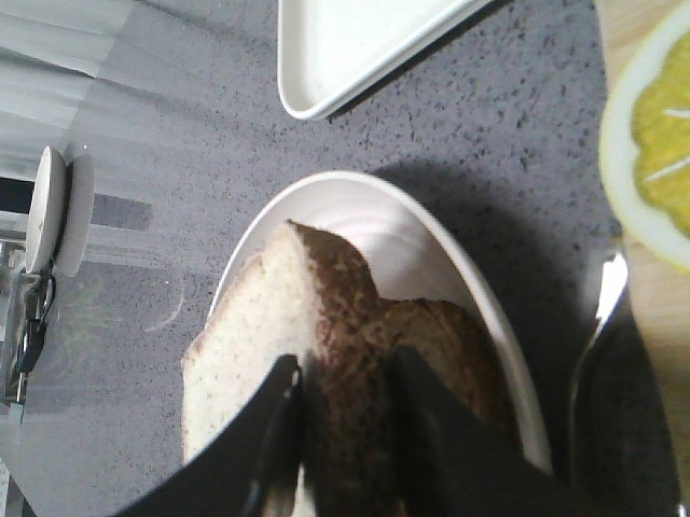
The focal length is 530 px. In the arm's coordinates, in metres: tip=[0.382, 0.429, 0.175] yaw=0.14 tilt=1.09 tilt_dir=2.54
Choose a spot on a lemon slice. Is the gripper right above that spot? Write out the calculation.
Lemon slice: pixel (645, 123)
Where the gripper would land: (469, 391)
Error right in the picture ≈ 0.052 m
Error up in the picture ≈ 0.052 m
Picture right, in the arm's axes = (cos(yaw), sin(yaw)) = (cos(0.14), sin(0.14)) = (0.990, 0.140)
Picture up, in the arm's axes = (-sin(yaw), cos(yaw)) = (-0.140, 0.990)
Move = error right * picture right + error up * picture up = 0.052 * (0.990, 0.140) + 0.052 * (-0.140, 0.990) = (0.044, 0.059) m
Target = tip + move = (0.382, 0.429) + (0.044, 0.059) = (0.426, 0.488) m
Length of the move = sqrt(0.044^2 + 0.059^2) = 0.074 m
Lined up (within 0.02 m)? 0.074 >= 0.02, so no
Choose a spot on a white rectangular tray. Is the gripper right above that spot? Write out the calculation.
White rectangular tray: pixel (339, 45)
Where the gripper would land: (469, 391)
Error right in the picture ≈ -0.076 m
Error up in the picture ≈ 0.157 m
Picture right, in the arm's axes = (cos(yaw), sin(yaw)) = (cos(0.14), sin(0.14)) = (0.990, 0.140)
Picture up, in the arm's axes = (-sin(yaw), cos(yaw)) = (-0.140, 0.990)
Move = error right * picture right + error up * picture up = -0.076 * (0.990, 0.140) + 0.157 * (-0.140, 0.990) = (-0.097, 0.145) m
Target = tip + move = (0.382, 0.429) + (-0.097, 0.145) = (0.285, 0.574) m
Length of the move = sqrt((-0.097)^2 + 0.145^2) = 0.174 m
Lined up (within 0.02 m)? 0.174 >= 0.02, so no
